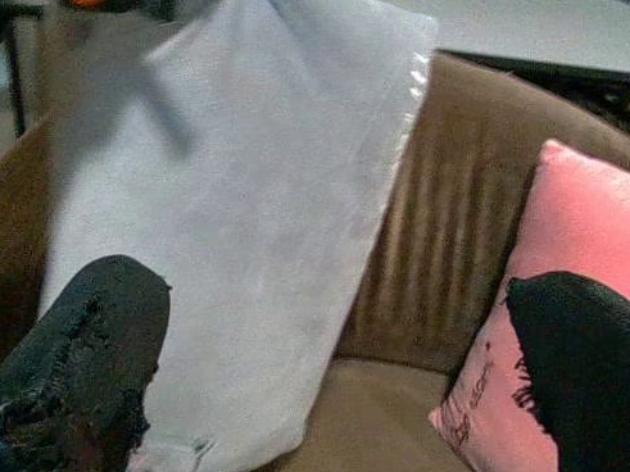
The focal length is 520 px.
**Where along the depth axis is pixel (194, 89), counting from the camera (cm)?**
The camera is 36.3 centimeters from pixel (194, 89).

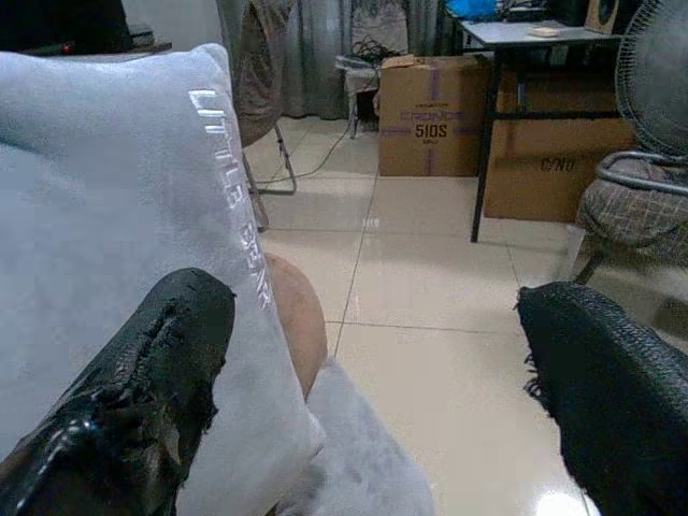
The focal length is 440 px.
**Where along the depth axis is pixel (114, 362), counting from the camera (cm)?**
The camera is 6.5 centimeters from pixel (114, 362).

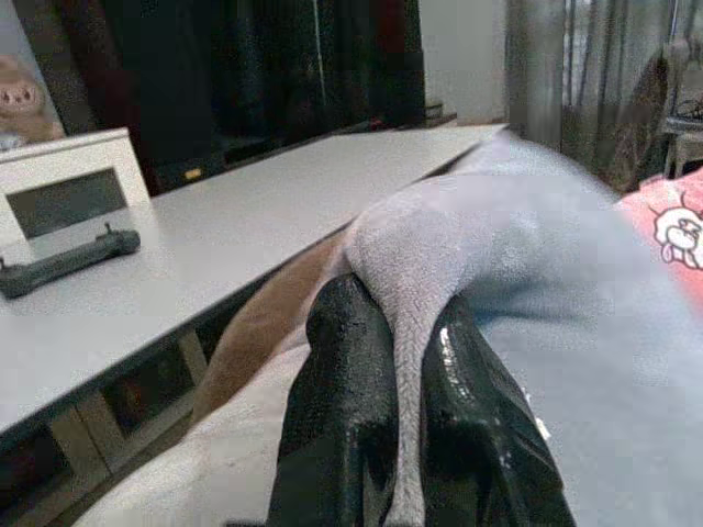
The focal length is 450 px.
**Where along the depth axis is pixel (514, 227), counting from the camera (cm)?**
The camera is 10.3 centimeters from pixel (514, 227).

